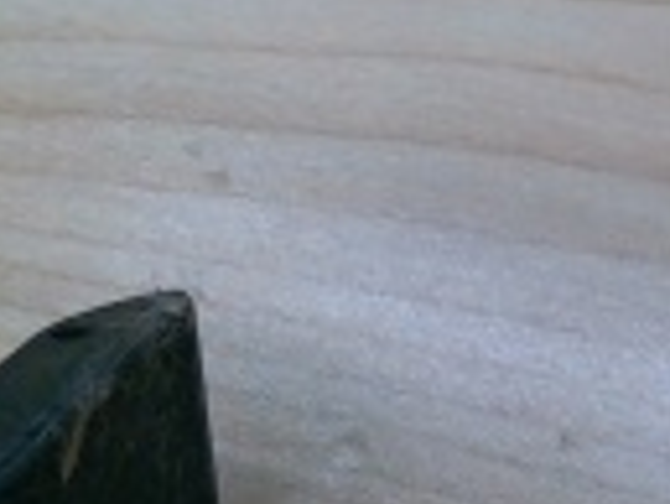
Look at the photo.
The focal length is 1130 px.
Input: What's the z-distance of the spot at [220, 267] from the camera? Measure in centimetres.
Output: 11.7 cm
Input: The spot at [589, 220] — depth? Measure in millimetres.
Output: 113 mm
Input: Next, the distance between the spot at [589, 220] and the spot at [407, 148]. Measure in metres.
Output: 0.021 m
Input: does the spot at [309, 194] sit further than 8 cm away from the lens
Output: yes
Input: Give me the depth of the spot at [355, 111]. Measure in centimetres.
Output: 12.4 cm
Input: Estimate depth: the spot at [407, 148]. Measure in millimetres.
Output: 121 mm
